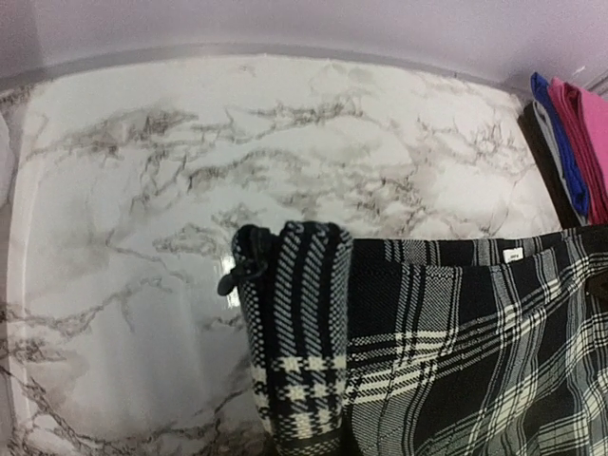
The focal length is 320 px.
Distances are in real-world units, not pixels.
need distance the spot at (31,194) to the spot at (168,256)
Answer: 11.4 centimetres
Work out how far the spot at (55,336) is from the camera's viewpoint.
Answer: 14.5 centimetres
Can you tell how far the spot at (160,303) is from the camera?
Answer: 17.3 centimetres
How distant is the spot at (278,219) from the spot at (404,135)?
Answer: 14.7 centimetres
